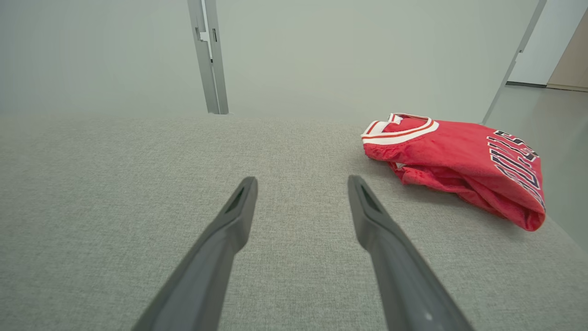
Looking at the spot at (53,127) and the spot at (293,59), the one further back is the spot at (293,59).
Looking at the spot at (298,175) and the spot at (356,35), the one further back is the spot at (356,35).
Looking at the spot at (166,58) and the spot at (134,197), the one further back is the spot at (166,58).
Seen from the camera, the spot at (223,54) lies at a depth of 0.703 m.
